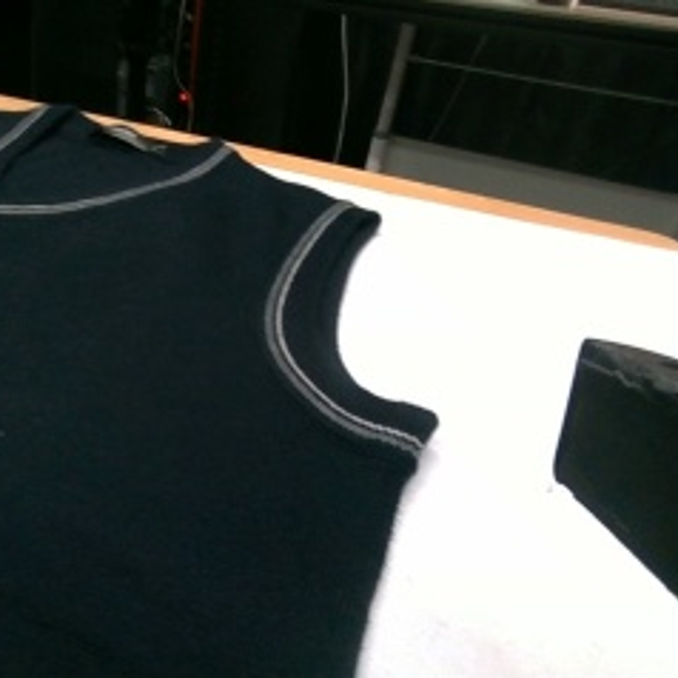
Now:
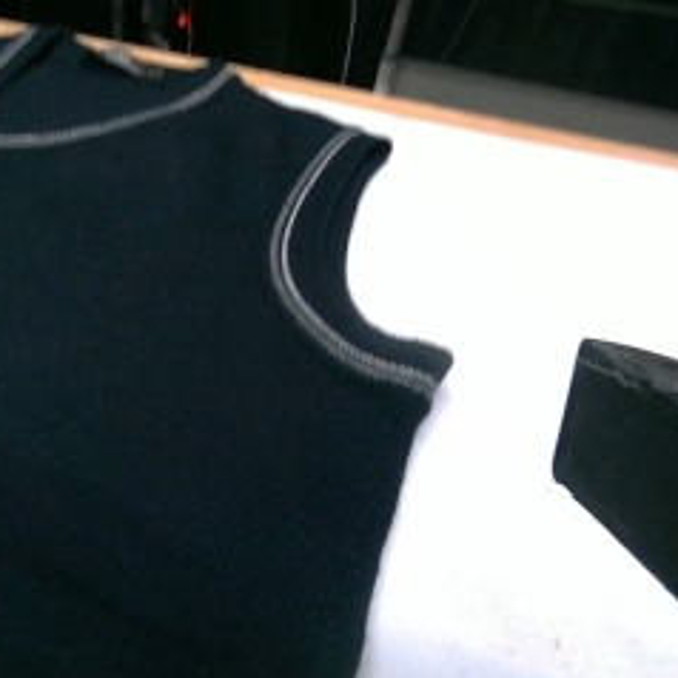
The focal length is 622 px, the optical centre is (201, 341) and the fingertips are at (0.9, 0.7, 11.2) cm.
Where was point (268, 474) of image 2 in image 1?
[262, 529]
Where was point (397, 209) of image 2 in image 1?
[386, 279]
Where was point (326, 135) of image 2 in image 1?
[319, 209]
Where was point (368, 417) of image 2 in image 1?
[358, 475]
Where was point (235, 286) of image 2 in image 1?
[231, 349]
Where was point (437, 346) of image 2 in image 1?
[422, 407]
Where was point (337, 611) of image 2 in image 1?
[327, 661]
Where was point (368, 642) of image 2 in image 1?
out of view
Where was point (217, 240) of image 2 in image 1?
[216, 306]
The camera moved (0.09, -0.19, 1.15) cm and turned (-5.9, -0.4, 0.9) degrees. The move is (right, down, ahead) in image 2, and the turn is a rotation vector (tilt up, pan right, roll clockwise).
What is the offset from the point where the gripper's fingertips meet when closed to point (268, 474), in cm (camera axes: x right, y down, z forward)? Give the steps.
In image 1: (262, 529)
Lens distortion: small
Corrected for the turn = (262, 529) rotated by (5.9, 0.4, -0.9) degrees = (267, 460)
Disparity in y = 460 - 474 = -14 px
Pixels from centre = 460 - 341 = 119 px
Depth = (focal length × move down - pixels from centre × move ahead) / disparity = (622 × (-0.19) - 119 × 1.15) / (-14) = (-118.18 - 136.85) / (-14) = -255.03 / (-14) = 18.2 cm
Right of the camera = (x - centre x) × depth / focal length = (268 - 201) × 18.2 / 622 = 2.0 cm
Down from the camera = (y - centre y) × depth / focal length = (474 - 341) × 18.2 / 622 = 3.9 cm
Offset = (right, down, depth) - fingertips = (2.0, 3.9, 18.2) - (0.9, 0.7, 11.2) = (1.1, 3.2, 7.0) cm
If I closed now, would that point be between the fingertips? no
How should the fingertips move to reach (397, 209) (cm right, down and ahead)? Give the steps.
In image 1: (386, 279)
Lens distortion: small
Corrected for the turn = (386, 279) rotated by (5.9, 0.4, -0.9) degrees = (392, 210)
Disparity in x = 392 - 397 = -5 px, too small to triangulate
Depth ≈ 30.4 cm
Right of the camera = (x - centre x) × depth / focal length = (397 - 201) × 30.4 / 622 = 9.6 cm
Down from the camera = (y - centre y) × depth / focal length = (209 - 341) × 30.4 / 622 = -6.5 cm
Offset = (right, down, depth) - fingertips = (9.6, -6.5, 30.4) - (0.9, 0.7, 11.2) = (8.7, -7.2, 19.2) cm
If I closed now, would that point be between the fingertips? no
